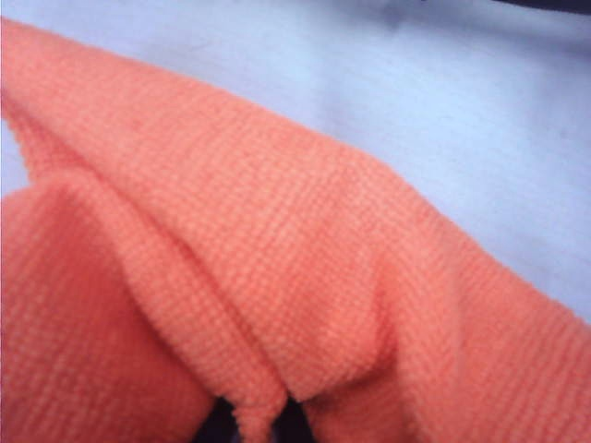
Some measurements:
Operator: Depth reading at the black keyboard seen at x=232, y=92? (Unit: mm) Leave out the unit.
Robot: Not found.
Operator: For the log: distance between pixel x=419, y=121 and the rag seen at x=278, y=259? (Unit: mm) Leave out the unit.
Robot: 73
